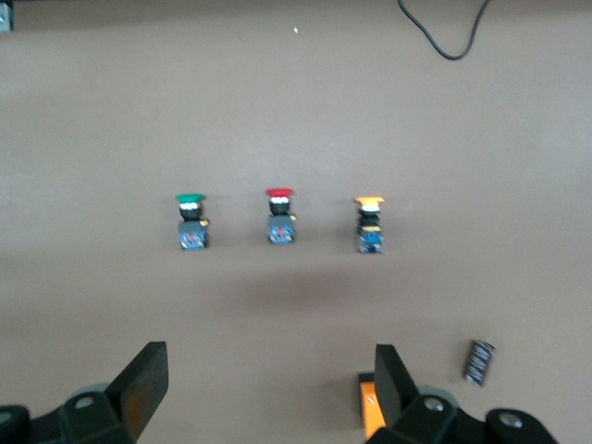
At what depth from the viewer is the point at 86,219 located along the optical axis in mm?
532

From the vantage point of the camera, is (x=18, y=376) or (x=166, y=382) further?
(x=18, y=376)

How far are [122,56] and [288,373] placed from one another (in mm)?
531

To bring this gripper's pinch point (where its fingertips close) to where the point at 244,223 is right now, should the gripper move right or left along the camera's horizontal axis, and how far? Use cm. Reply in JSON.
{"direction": "left", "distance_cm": 6.9}

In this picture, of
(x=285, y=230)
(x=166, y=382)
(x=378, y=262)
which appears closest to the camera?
(x=166, y=382)

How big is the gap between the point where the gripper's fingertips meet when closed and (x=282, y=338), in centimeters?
40.4

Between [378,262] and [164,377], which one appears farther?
[378,262]

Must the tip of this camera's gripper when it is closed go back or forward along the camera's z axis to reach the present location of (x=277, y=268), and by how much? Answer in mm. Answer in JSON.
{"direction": "forward", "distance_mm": 377}

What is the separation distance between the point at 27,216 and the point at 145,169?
0.194 metres

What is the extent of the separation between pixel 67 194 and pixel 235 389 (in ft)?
1.285

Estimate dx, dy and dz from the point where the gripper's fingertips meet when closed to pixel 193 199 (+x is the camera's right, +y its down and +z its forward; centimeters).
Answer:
(-13.6, -9.4, 33.9)

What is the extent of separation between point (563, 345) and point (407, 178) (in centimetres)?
36.1

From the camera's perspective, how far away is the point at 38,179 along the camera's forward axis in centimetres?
52.6

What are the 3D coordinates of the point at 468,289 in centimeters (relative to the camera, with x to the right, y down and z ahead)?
(26.0, 10.0, 54.4)

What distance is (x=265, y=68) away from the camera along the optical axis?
512mm

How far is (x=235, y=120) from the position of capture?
519 mm

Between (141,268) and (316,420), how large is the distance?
0.363 m

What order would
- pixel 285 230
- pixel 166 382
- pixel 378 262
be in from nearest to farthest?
pixel 166 382 < pixel 285 230 < pixel 378 262

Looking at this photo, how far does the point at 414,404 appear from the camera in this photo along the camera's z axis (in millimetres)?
105

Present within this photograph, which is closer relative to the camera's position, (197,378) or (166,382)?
(166,382)

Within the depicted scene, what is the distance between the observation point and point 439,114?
0.519 m

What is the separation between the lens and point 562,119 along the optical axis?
520 millimetres

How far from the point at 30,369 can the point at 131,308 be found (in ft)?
0.623

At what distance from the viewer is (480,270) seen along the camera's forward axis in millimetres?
542

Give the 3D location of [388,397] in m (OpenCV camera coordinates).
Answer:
(0.032, 0.062, 0.127)

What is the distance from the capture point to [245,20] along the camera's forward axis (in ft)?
1.657

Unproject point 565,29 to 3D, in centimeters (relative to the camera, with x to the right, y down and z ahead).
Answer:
(38.2, -27.8, 50.8)
